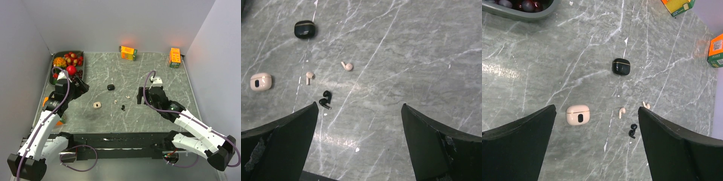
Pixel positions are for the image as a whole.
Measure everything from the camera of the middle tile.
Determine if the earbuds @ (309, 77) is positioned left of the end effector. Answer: Yes.
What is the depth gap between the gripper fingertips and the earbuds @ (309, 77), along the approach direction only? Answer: Still 0.168 m.
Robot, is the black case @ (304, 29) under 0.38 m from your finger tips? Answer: Yes.
